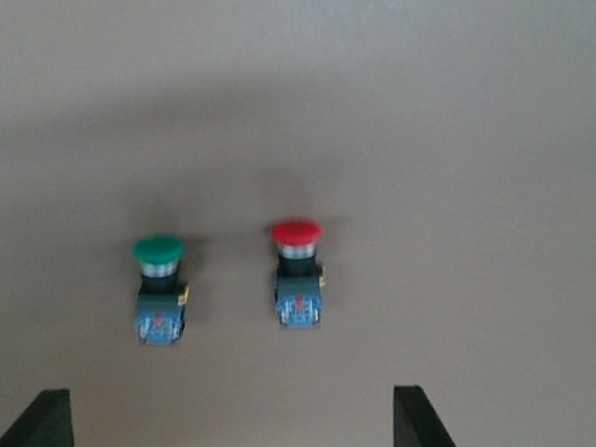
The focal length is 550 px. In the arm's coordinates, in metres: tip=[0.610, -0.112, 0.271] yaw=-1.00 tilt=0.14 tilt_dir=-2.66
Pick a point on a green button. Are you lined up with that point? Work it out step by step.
Green button: pixel (157, 251)
Spot straight below the gripper: (255, 186)
Offset right in the image ≈ -0.076 m
Offset up in the image ≈ -0.045 m
Image right, in the arm's axes = (cos(yaw), sin(yaw)) = (cos(-1.00), sin(-1.00)) = (0.540, -0.841)
Image up, in the arm's axes = (-sin(yaw), cos(yaw)) = (0.841, 0.540)
Move = offset right × image right + offset up × image up = -0.076 × (0.540, -0.841) + (-0.045) × (0.841, 0.540) = (-0.079, 0.040) m
New position = tip + move = (0.610, -0.112) + (-0.079, 0.040) = (0.531, -0.072) m
Distance to move = √((-0.079)² + 0.040²) = 0.089 m
Lined up (within 0.02 m)? 0.089 ≥ 0.02, so no
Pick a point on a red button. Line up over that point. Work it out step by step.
Red button: pixel (298, 231)
Spot straight below the gripper: (255, 186)
Offset right in the image ≈ 0.033 m
Offset up in the image ≈ -0.032 m
Image right, in the arm's axes = (cos(yaw), sin(yaw)) = (cos(-1.00), sin(-1.00)) = (0.540, -0.841)
Image up, in the arm's axes = (-sin(yaw), cos(yaw)) = (0.841, 0.540)
Move = offset right × image right + offset up × image up = 0.033 × (0.540, -0.841) + (-0.032) × (0.841, 0.540) = (-0.009, -0.045) m
New position = tip + move = (0.610, -0.112) + (-0.009, -0.045) = (0.601, -0.157) m
Distance to move = √((-0.009)² + (-0.045)²) = 0.046 m
Lined up already (within 0.02 m)? 0.046 ≥ 0.02, so no
